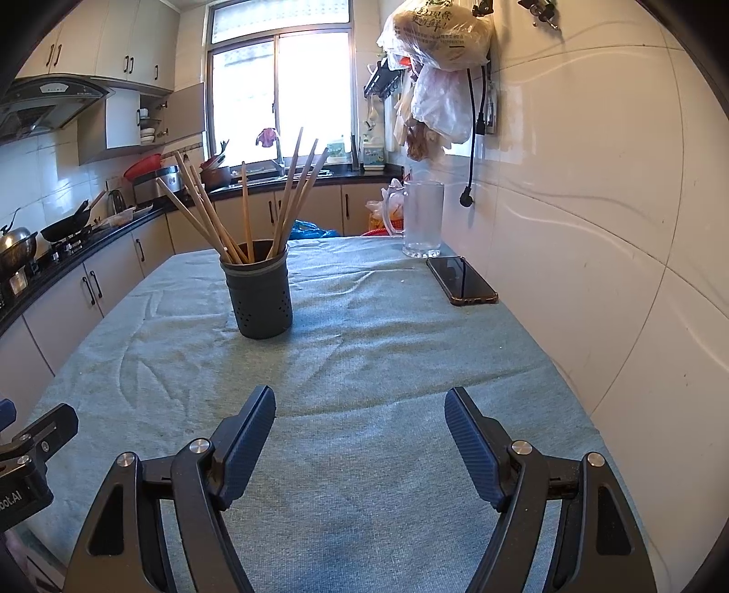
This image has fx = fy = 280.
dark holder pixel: (262, 296)
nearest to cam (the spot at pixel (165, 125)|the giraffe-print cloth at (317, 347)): Not found.
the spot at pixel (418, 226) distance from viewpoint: 52.1 cm.
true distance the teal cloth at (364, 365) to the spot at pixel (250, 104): 223.3 cm.
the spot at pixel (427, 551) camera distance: 12.9 cm.
